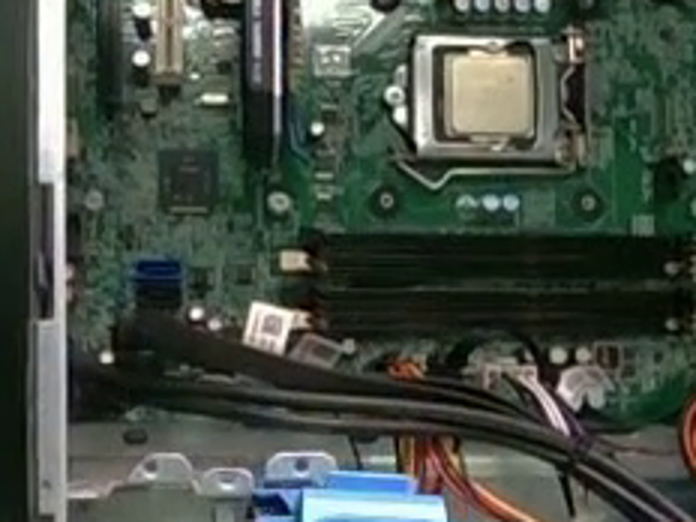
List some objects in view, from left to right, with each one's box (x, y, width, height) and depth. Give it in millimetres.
- black RAM slot: [312, 282, 381, 57]; 422 mm
- black RAM slot: [315, 234, 381, 54]; 422 mm

